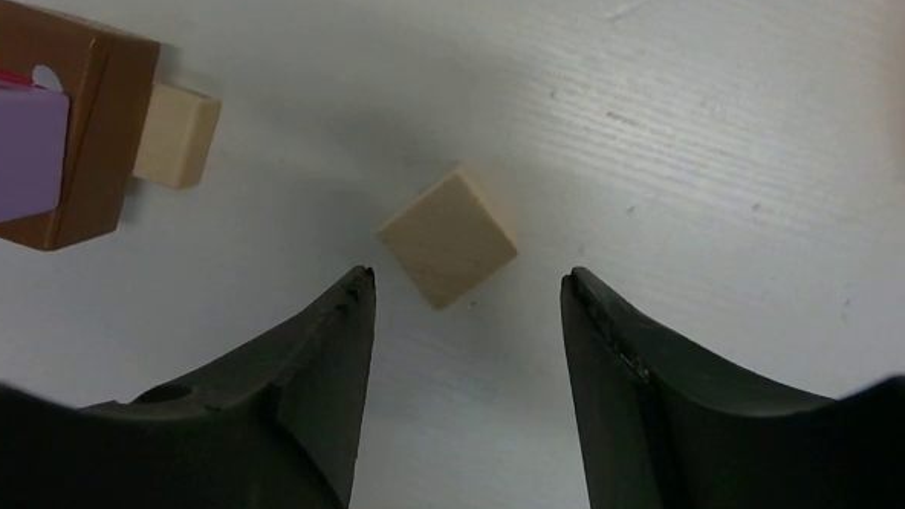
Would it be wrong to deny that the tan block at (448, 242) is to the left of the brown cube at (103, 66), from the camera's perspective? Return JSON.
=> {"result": "no"}
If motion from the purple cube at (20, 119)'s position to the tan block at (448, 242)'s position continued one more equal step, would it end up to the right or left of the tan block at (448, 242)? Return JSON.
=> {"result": "right"}
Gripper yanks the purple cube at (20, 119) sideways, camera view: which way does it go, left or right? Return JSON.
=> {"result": "right"}
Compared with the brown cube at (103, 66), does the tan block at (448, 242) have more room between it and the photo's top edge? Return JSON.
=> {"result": "yes"}
